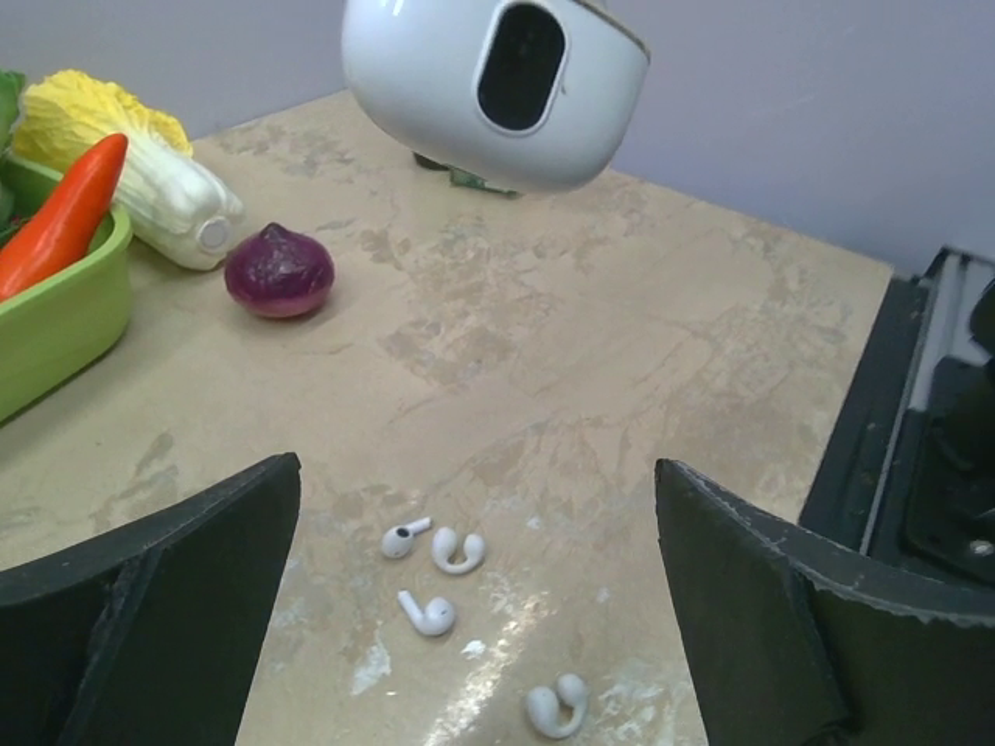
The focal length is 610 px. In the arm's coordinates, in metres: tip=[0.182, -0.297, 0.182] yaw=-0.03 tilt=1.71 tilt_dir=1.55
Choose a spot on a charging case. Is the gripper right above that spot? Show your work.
Charging case: pixel (513, 92)
Where the gripper would land: (466, 735)
Offset right in the picture ~ 0.005 m
Offset up in the picture ~ 0.009 m
Picture right, in the arm's axes = (cos(yaw), sin(yaw)) = (cos(-0.03), sin(-0.03)) = (1.000, -0.030)
Picture up, in the arm's axes = (-sin(yaw), cos(yaw)) = (0.030, 1.000)
Move = offset right * picture right + offset up * picture up = 0.005 * (1.000, -0.030) + 0.009 * (0.030, 1.000) = (0.005, 0.009) m
Target = tip + move = (0.182, -0.297) + (0.005, 0.009) = (0.187, -0.288) m
Length of the move = sqrt(0.005**2 + 0.009**2) = 0.010 m
Lined up (within 0.02 m)? 0.010 < 0.02, so yes
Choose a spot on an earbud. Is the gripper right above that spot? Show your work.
Earbud: pixel (437, 620)
Where the gripper would land: (466, 735)
Offset right in the picture ~ -0.015 m
Offset up in the picture ~ 0.045 m
Picture right, in the arm's axes = (cos(yaw), sin(yaw)) = (cos(-0.03), sin(-0.03)) = (1.000, -0.030)
Picture up, in the arm's axes = (-sin(yaw), cos(yaw)) = (0.030, 1.000)
Move = offset right * picture right + offset up * picture up = -0.015 * (1.000, -0.030) + 0.045 * (0.030, 1.000) = (-0.014, 0.045) m
Target = tip + move = (0.182, -0.297) + (-0.014, 0.045) = (0.168, -0.252) m
Length of the move = sqrt((-0.014)**2 + 0.045**2) = 0.047 m
Lined up (within 0.02 m)? 0.047 >= 0.02, so no
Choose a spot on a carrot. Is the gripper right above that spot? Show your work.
Carrot: pixel (53, 240)
Where the gripper would land: (466, 735)
Offset right in the picture ~ -0.263 m
Offset up in the picture ~ 0.238 m
Picture right, in the arm's axes = (cos(yaw), sin(yaw)) = (cos(-0.03), sin(-0.03)) = (1.000, -0.030)
Picture up, in the arm's axes = (-sin(yaw), cos(yaw)) = (0.030, 1.000)
Move = offset right * picture right + offset up * picture up = -0.263 * (1.000, -0.030) + 0.238 * (0.030, 1.000) = (-0.256, 0.246) m
Target = tip + move = (0.182, -0.297) + (-0.256, 0.246) = (-0.074, -0.051) m
Length of the move = sqrt((-0.256)**2 + 0.246**2) = 0.355 m
Lined up (within 0.02 m)? 0.355 >= 0.02, so no
